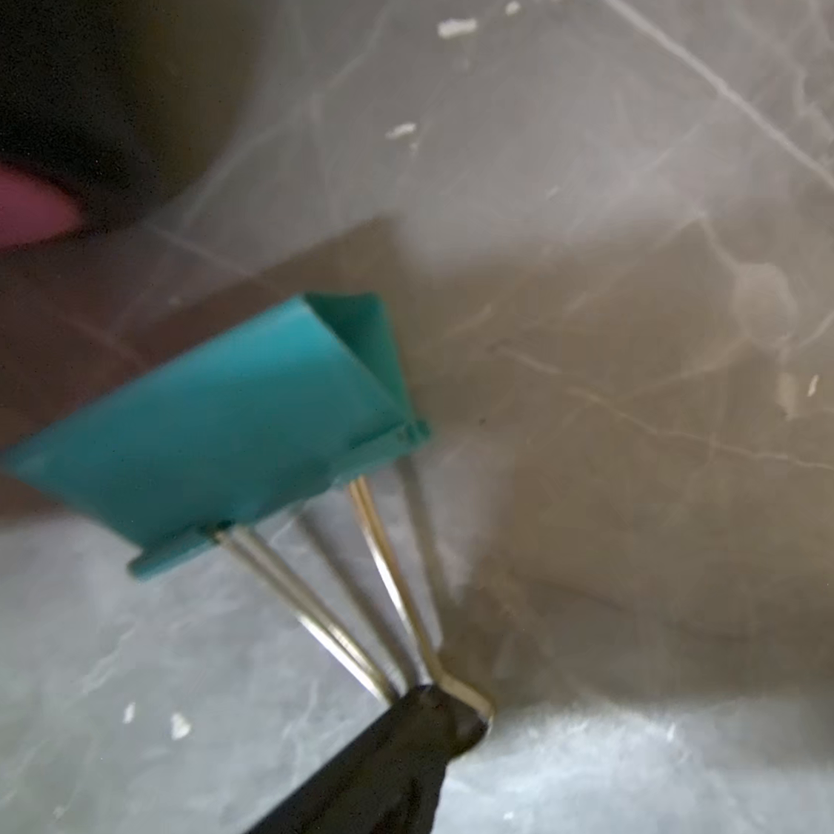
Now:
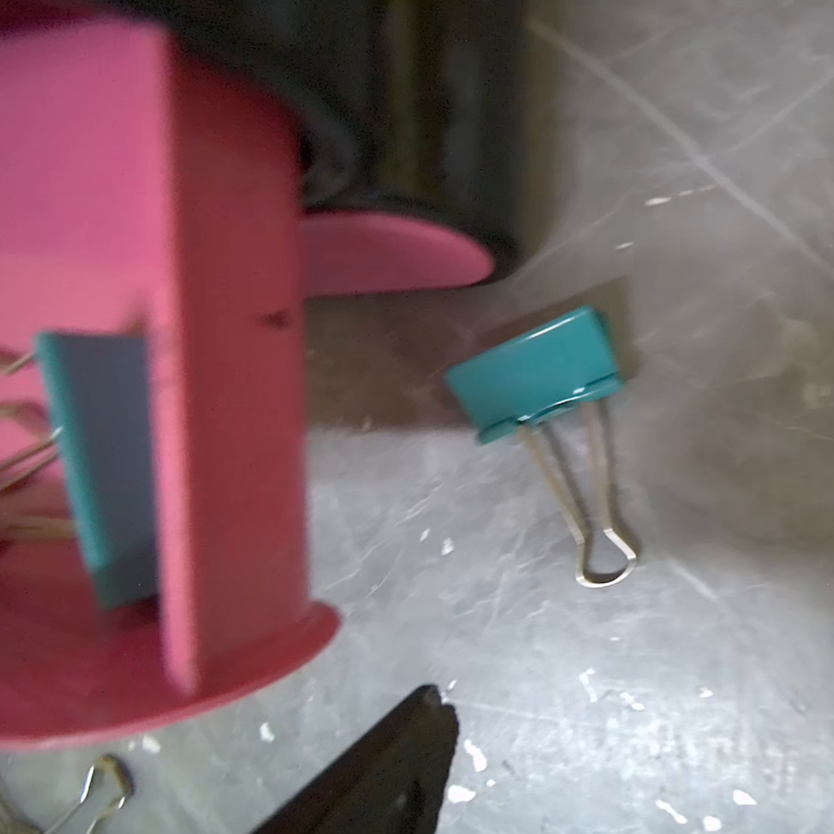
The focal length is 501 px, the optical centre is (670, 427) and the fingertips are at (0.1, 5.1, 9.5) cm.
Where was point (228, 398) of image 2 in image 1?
out of view
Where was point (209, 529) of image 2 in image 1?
out of view
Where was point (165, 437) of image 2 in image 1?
out of view
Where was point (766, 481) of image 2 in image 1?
[726, 547]
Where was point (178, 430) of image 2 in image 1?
out of view
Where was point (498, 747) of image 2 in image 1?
out of view
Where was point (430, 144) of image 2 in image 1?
out of view
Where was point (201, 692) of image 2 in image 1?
out of view
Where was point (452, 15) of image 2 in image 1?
out of view
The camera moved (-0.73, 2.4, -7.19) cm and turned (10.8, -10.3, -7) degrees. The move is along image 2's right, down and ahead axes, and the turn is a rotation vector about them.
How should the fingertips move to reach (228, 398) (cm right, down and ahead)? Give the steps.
Match in image 1: out of view, so can't triangulate
Estimated depth ≈ 8.3 cm
Right of the camera = (x - centre x) * depth / focal length = (228 - 670) * 8.3 / 501 = -7.3 cm
Down from the camera = (y - centre y) * depth / focal length = (398 - 427) * 8.3 / 501 = -0.5 cm
Offset = (right, down, depth) - fingertips = (-7.3, -0.5, 8.3) - (0.1, 5.1, 9.5) = (-7.4, -5.6, -1.2) cm
Between the fingers? no
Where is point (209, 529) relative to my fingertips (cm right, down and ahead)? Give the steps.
Match in image 1: out of view, so can't triangulate
Estimated depth ≈ 8.1 cm
Right of the camera ≈ -7.5 cm
Down from the camera ≈ 1.5 cm
Offset = (right, down, depth) - fingertips = (-7.5, 1.5, 8.1) - (0.1, 5.1, 9.5) = (-7.6, -3.6, -1.4) cm
Between the fingers? no
